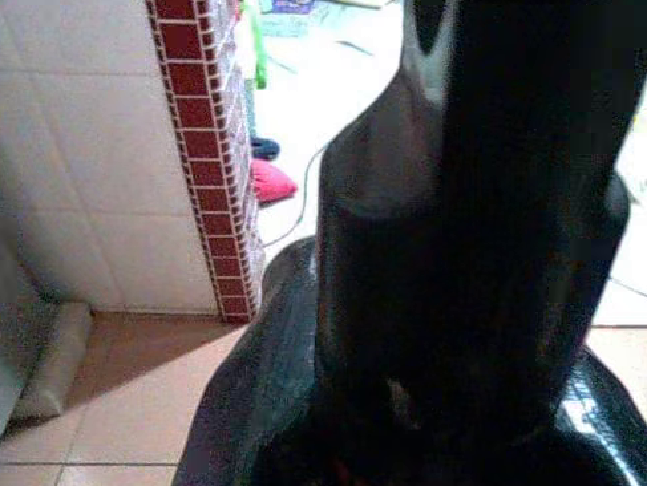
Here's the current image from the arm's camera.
Next: the point at (565, 146) or the point at (73, 348), which is closer to the camera?
The point at (565, 146).
From the point at (73, 348), how far is the point at (565, 146) (centimeters)?
~104.8 cm.
what is distance between the point at (641, 315) and the point at (184, 67)
In centimeters, please.
~94.2 cm.
Give me the depth of the point at (221, 178). In centimeters, please.
~82.5 cm.
